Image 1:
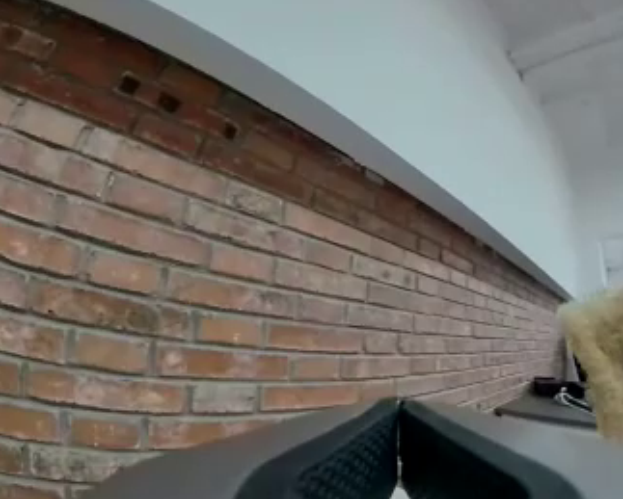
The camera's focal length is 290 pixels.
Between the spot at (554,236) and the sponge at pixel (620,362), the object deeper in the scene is the spot at (554,236).
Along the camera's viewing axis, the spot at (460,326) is 90.7 centimetres out.
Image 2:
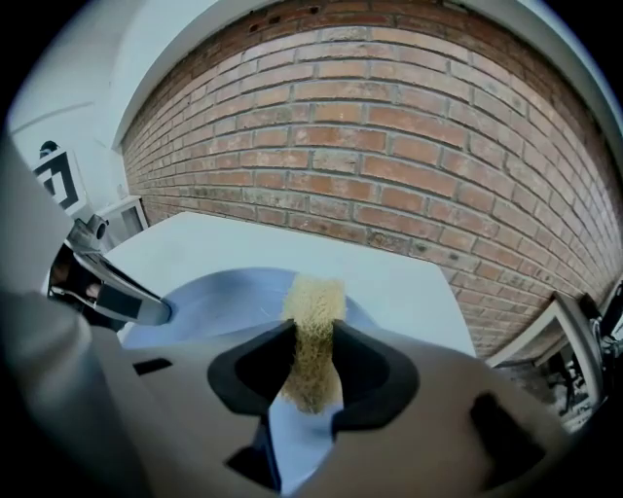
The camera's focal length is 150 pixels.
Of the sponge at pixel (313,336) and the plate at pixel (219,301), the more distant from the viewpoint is the plate.
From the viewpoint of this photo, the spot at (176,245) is 27.8 centimetres away.
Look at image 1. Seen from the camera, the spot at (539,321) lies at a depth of 148.5 centimetres.
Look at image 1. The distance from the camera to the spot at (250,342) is 52.3 centimetres.
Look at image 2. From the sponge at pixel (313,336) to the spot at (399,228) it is 35.8 centimetres.
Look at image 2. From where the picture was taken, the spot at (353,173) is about 32.7 centimetres away.
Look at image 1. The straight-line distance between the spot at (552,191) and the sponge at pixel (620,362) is 217.2 centimetres.
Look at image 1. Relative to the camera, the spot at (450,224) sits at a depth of 94.7 centimetres.
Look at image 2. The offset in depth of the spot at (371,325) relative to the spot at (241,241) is -16.7 centimetres.
